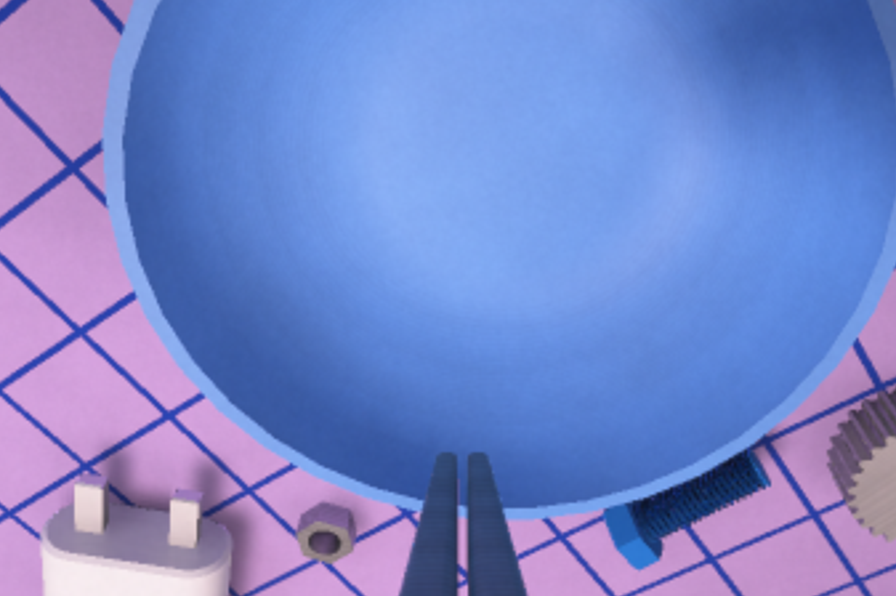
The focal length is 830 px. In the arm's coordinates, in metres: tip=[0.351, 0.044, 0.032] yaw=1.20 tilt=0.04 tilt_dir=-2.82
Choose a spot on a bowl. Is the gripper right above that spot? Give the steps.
Bowl: at (511, 139)
Going straight down, the gripper lands at: (471, 206)
Gap right in the picture ≈ 0.007 m
Gap up in the picture ≈ 0.015 m
Picture right, in the arm's axes = (cos(yaw), sin(yaw)) = (cos(1.20), sin(1.20)) = (0.362, 0.932)
Picture up, in the arm's axes = (-sin(yaw), cos(yaw)) = (-0.932, 0.362)
Move = gap right × picture right + gap up × picture up = 0.007 × (0.362, 0.932) + 0.015 × (-0.932, 0.362) = (-0.011, 0.012) m
New position = tip + move = (0.351, 0.044) + (-0.011, 0.012) = (0.340, 0.056) m
Distance to move = √((-0.011)² + 0.012²) = 0.016 m
Lined up (within 0.02 m)? 0.016 < 0.02, so yes
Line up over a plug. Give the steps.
Plug: at (136, 584)
Going straight down, the gripper lands at: (471, 206)
Gap right in the picture ≈ -0.078 m
Gap up in the picture ≈ -0.090 m
Picture right, in the arm's axes = (cos(yaw), sin(yaw)) = (cos(1.20), sin(1.20)) = (0.362, 0.932)
Picture up, in the arm's axes = (-sin(yaw), cos(yaw)) = (-0.932, 0.362)
Move = gap right × picture right + gap up × picture up = -0.078 × (0.362, 0.932) + (-0.090) × (-0.932, 0.362) = (0.056, -0.105) m
New position = tip + move = (0.351, 0.044) + (0.056, -0.105) = (0.407, -0.061) m
Distance to move = √(0.056² + (-0.105)²) = 0.119 m
Lined up to begin with (within 0.02 m)? 0.119 ≥ 0.02, so no
